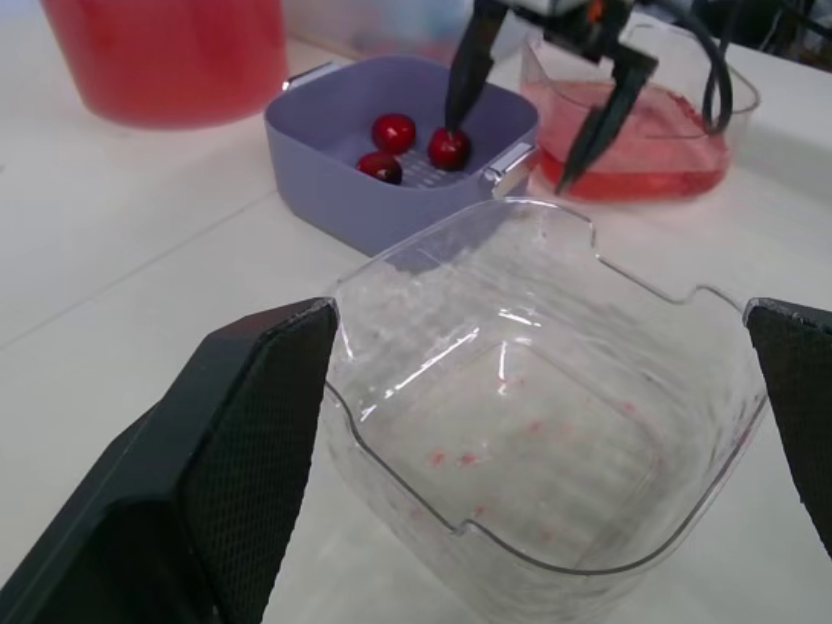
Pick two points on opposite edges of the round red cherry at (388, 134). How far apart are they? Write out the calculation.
Actual size ~ 3.0 cm
Opposite edges: (373, 134), (416, 134)
Apparent size = 416 - 373 = 43 px
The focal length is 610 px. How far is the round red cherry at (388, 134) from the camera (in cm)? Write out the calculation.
Distance from the camera = focal length * actual size / apparent size = 610 * 3.0 / 43 = 42.6 cm
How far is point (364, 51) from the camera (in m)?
0.53
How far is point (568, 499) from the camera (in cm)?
25.6
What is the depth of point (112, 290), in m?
0.32
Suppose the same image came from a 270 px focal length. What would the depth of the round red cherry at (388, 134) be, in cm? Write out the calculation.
Distance from the camera = focal length * actual size / apparent size = 270 * 3.0 / 43 = 18.8 cm
